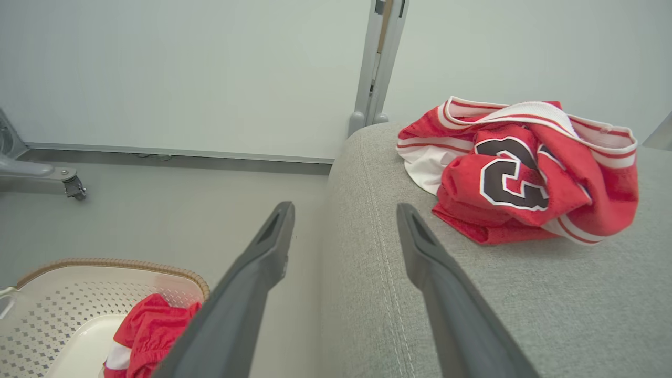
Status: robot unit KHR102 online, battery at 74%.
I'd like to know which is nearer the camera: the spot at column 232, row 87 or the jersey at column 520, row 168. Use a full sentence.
Of the spot at column 232, row 87 and the jersey at column 520, row 168, the one in front from the camera's view is the jersey at column 520, row 168.

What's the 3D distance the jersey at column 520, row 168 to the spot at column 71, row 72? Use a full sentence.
The real-world distance between the jersey at column 520, row 168 and the spot at column 71, row 72 is approximately 91.0 cm.

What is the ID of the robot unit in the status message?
The robot unit's ID is KHR102.

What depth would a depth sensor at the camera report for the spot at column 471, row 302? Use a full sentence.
In camera coordinates, the spot at column 471, row 302 has a depth of 6.5 cm.

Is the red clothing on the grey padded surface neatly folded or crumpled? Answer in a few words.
Crumpled in a heap

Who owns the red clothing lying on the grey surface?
The photo can't tell me who owns it.

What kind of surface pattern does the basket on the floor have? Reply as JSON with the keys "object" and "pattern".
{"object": "basket", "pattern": "small holes"}

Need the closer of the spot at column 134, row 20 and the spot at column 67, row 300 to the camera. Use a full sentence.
Of the spot at column 134, row 20 and the spot at column 67, row 300, the shallower in depth is the spot at column 67, row 300.

